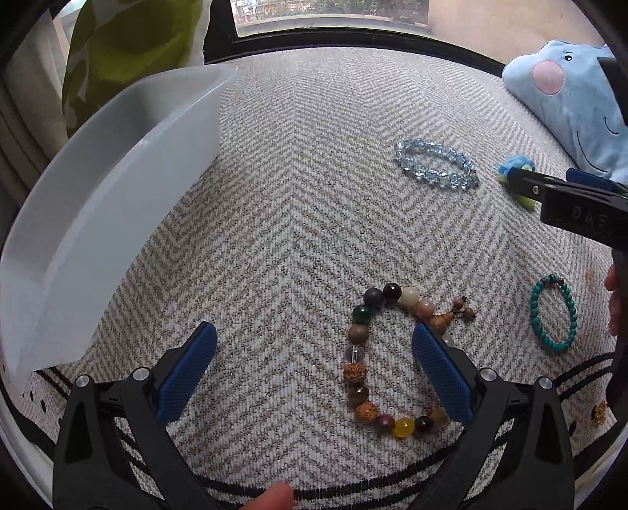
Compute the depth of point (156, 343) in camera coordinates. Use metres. 0.115 m
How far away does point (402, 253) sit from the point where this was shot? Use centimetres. 13.2 cm
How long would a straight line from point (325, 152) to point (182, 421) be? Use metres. 0.203 m
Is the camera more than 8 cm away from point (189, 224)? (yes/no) Yes
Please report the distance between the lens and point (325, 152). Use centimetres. 17.2 cm
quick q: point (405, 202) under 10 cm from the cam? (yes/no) No
